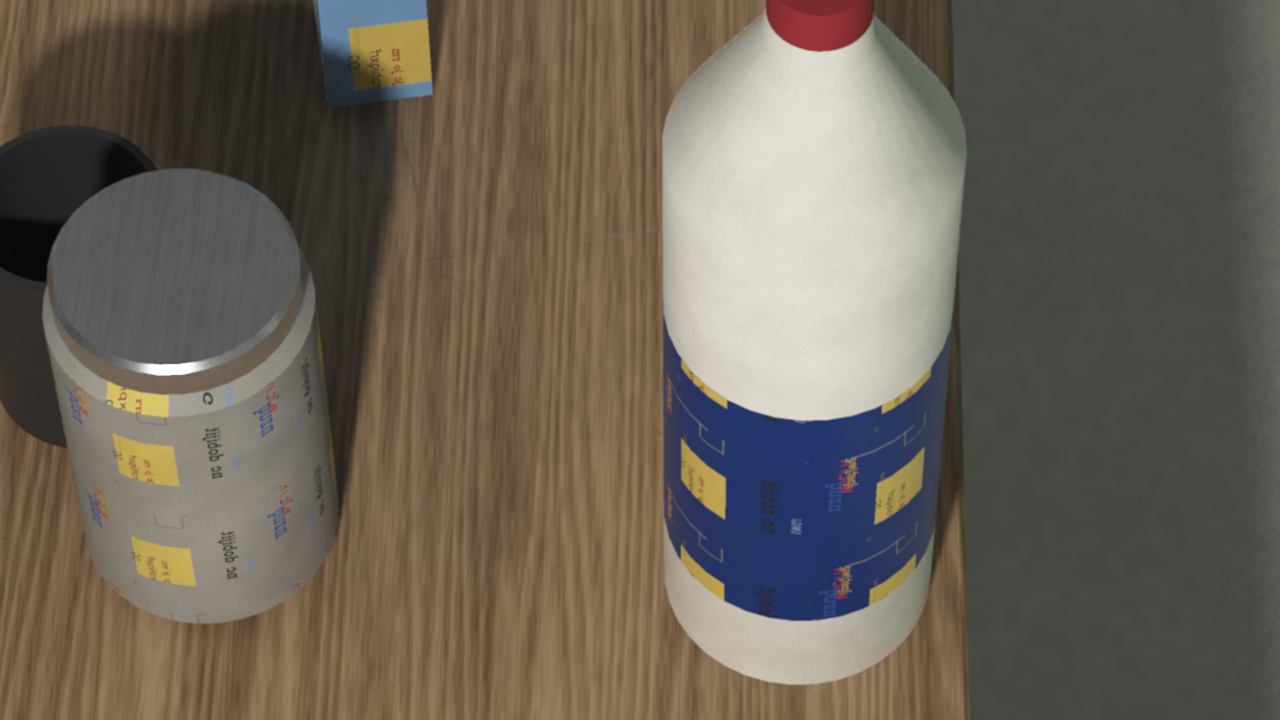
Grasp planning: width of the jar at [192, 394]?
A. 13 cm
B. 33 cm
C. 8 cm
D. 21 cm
C
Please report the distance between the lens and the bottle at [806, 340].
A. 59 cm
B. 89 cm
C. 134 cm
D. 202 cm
C
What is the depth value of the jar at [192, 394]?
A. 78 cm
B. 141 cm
B
